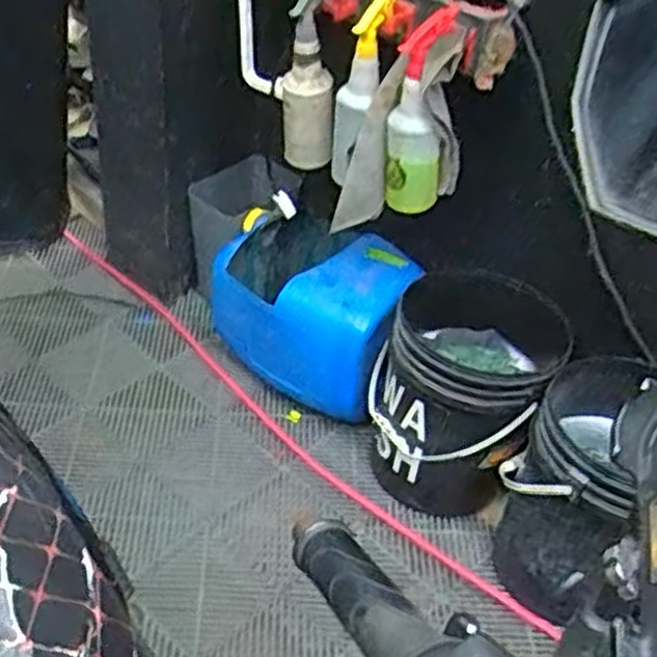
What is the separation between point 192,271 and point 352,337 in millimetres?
485

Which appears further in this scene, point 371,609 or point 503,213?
point 503,213

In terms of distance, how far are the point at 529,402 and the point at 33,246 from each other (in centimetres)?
134.8

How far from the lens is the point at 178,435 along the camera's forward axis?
5.443 feet

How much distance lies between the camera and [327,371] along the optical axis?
62.57 inches

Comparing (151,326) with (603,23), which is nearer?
(603,23)

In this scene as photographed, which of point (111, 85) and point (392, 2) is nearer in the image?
point (392, 2)

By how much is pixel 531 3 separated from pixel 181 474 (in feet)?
3.34

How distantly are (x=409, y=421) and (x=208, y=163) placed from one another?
2.355ft

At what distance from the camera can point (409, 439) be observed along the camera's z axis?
4.743 feet

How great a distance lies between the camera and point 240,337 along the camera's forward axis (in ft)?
5.76

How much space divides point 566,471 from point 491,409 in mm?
174

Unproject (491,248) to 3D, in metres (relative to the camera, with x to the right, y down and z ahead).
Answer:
(0.294, -0.143, 1.533)

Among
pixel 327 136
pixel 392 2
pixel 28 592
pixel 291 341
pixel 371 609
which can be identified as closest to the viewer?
pixel 371 609

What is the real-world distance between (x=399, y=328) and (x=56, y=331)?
868mm

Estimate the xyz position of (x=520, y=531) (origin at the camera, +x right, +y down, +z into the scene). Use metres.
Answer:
(0.338, 0.360, 1.451)

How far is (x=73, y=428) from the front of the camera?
1634 mm

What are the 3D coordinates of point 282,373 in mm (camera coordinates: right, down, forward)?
(-96, 94, 1704)

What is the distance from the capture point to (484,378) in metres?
1.35

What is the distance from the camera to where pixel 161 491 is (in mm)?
1549

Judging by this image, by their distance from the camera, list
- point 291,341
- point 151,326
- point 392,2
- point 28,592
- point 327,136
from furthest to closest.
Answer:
1. point 151,326
2. point 291,341
3. point 327,136
4. point 392,2
5. point 28,592

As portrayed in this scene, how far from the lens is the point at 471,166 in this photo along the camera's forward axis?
1.46 m

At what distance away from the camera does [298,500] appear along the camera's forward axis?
1.52 meters
